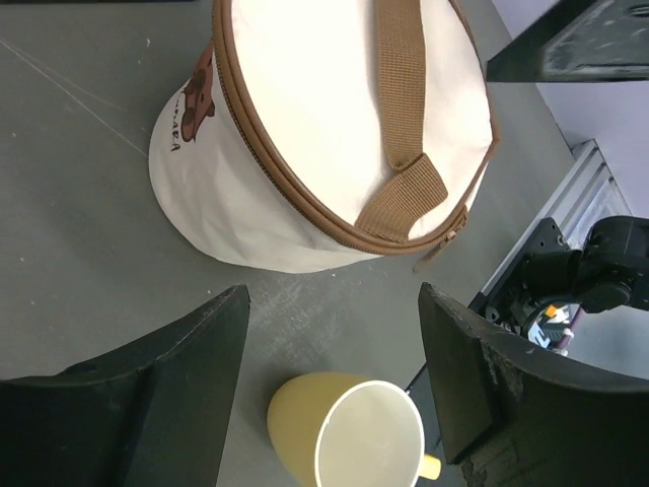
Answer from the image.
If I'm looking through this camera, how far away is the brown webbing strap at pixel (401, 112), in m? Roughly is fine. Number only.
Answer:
0.20
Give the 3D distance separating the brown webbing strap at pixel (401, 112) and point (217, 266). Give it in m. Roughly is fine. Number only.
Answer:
0.18
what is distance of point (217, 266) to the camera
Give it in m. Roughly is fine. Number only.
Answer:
0.31
